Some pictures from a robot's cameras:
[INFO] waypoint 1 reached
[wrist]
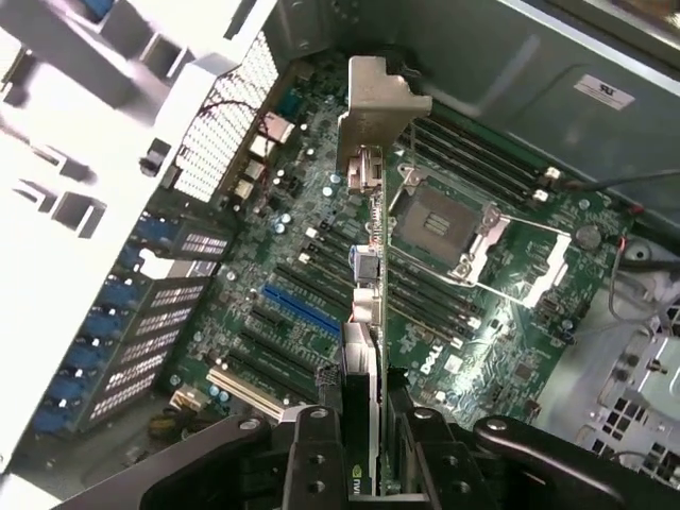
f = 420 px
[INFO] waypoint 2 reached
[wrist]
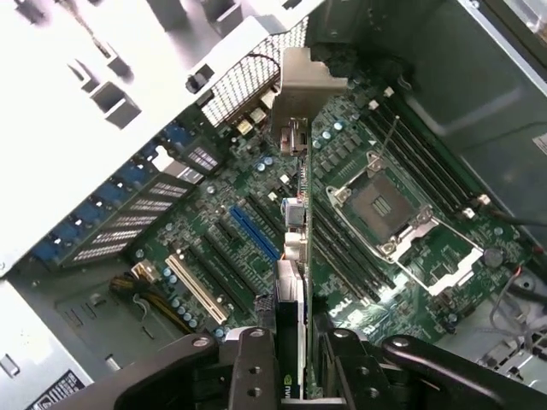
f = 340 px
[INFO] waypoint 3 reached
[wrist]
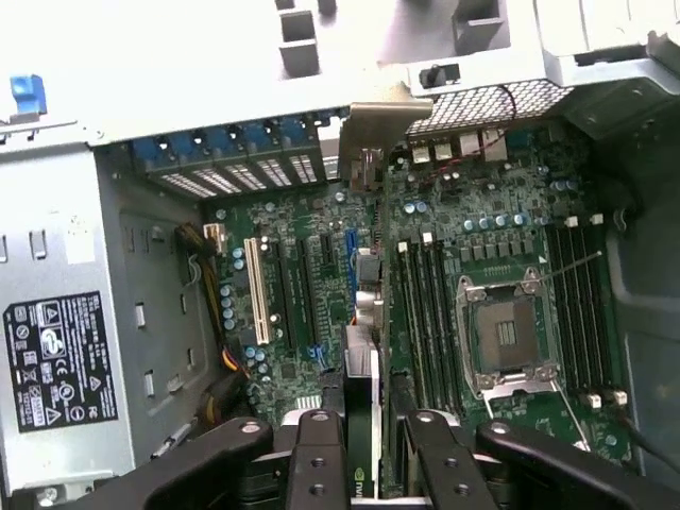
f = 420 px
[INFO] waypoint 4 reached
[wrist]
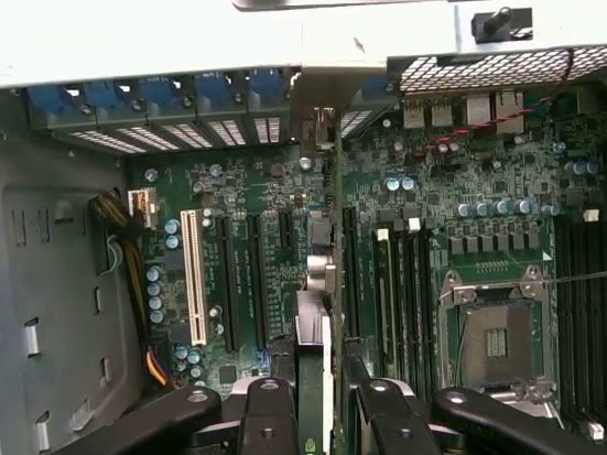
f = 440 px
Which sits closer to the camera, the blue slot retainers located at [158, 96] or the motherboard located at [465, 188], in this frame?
blue slot retainers

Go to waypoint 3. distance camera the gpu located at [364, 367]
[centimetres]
13.9

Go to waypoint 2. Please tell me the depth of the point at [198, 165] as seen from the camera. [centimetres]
29.8

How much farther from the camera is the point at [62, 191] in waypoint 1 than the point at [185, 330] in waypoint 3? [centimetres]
7.8

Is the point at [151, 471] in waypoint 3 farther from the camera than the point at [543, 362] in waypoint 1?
no

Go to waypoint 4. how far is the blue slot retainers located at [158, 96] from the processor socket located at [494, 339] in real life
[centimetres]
26.1

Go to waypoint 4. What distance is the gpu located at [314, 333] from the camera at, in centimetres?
14.1

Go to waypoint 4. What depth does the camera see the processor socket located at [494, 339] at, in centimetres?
29.7

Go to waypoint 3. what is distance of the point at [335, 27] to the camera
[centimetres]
36.3

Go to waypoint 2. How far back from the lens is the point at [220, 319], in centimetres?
33.6

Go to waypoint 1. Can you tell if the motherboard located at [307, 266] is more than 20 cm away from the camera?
yes

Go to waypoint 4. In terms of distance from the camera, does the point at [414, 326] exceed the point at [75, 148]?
yes

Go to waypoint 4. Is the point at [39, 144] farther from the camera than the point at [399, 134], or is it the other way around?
point at [399, 134]

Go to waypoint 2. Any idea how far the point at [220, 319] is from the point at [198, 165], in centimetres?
15.4

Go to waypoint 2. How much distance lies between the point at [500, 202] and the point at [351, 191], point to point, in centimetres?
15.0

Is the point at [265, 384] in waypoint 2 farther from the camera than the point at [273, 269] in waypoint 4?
no

